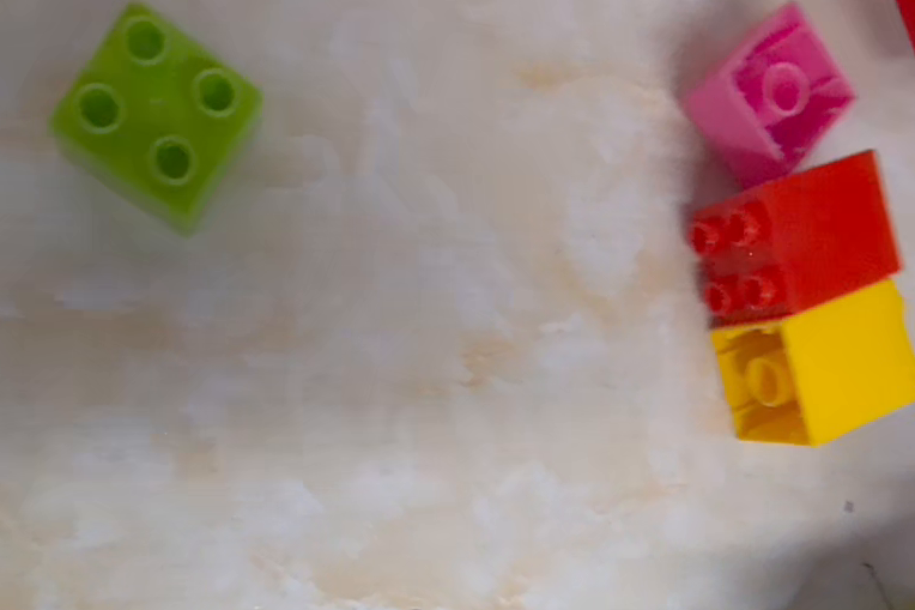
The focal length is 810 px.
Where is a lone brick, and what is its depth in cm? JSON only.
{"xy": [159, 115], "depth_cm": 16.5}
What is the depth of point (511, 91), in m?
0.21
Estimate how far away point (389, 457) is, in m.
0.20
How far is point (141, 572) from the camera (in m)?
0.18
